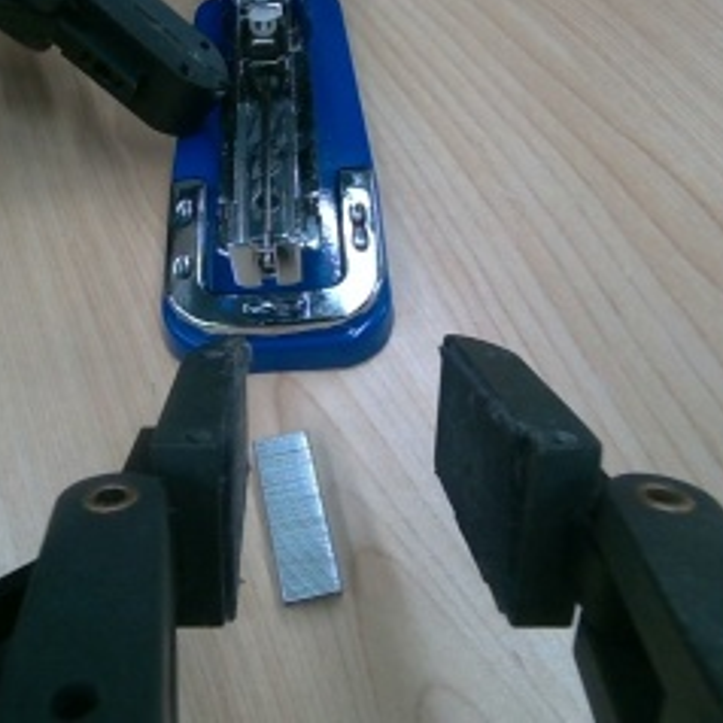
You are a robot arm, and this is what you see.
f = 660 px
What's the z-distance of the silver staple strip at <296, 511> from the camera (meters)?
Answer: around 0.142 m
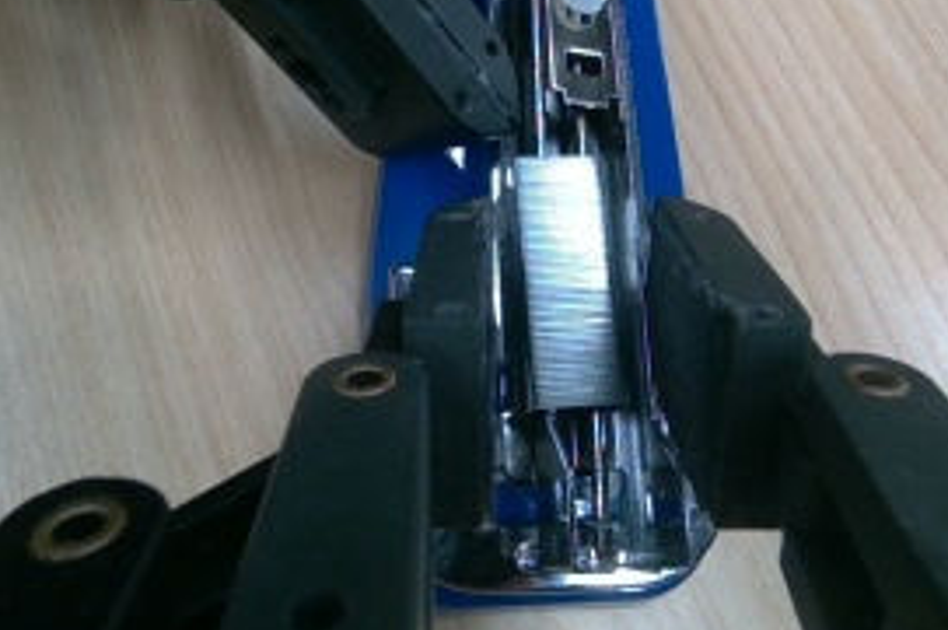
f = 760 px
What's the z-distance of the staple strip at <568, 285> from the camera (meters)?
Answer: around 0.090 m
